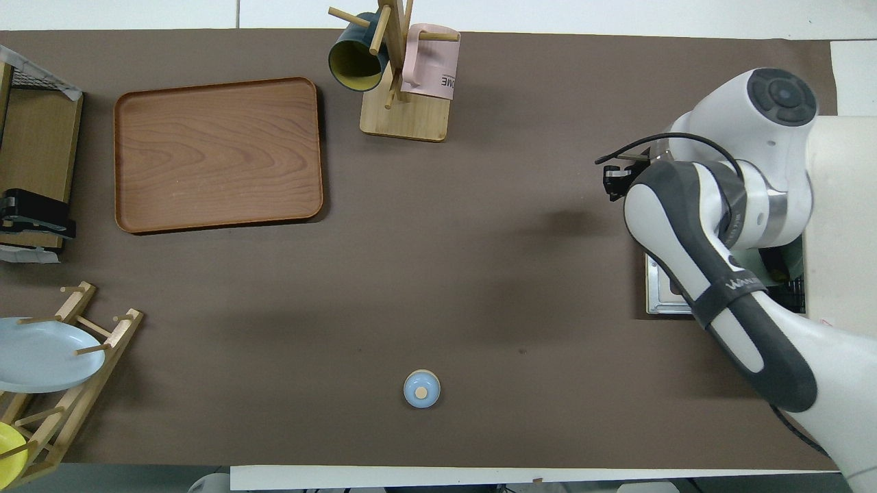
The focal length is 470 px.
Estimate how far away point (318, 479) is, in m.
0.816
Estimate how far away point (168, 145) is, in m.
0.864
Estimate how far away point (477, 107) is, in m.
0.877
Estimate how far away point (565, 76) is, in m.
0.882
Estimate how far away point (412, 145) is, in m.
0.872
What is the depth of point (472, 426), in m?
0.821
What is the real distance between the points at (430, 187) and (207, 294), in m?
0.448
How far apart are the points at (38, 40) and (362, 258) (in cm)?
74.6
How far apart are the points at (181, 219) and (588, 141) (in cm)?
76.3
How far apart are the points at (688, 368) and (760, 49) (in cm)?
61.6
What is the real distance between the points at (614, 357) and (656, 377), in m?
0.083
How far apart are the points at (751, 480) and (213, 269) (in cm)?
178.0
